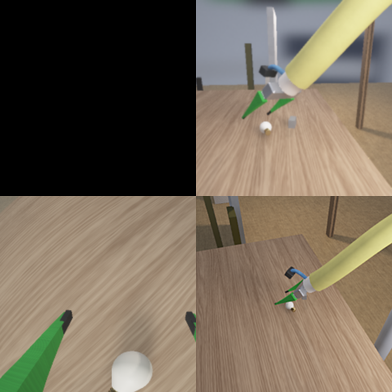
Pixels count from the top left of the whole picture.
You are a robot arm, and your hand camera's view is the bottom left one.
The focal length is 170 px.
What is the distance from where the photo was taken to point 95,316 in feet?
0.615

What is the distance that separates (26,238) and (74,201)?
0.112 meters

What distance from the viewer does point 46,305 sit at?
0.709 feet

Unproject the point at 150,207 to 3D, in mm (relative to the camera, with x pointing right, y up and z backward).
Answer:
(74, 129, -221)

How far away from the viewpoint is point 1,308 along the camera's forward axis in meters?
0.248

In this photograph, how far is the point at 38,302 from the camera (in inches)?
8.77

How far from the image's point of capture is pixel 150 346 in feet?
0.511

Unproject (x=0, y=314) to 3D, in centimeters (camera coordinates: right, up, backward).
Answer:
(-15.8, -3.4, -24.3)

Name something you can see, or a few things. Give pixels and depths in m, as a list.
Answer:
- bulb (127,377): 0.121 m

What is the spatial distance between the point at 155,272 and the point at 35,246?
0.201 meters

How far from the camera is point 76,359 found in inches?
6.97

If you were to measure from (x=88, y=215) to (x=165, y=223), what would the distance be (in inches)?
4.86

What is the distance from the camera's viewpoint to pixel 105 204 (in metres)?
0.255

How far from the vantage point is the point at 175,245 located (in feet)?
0.607
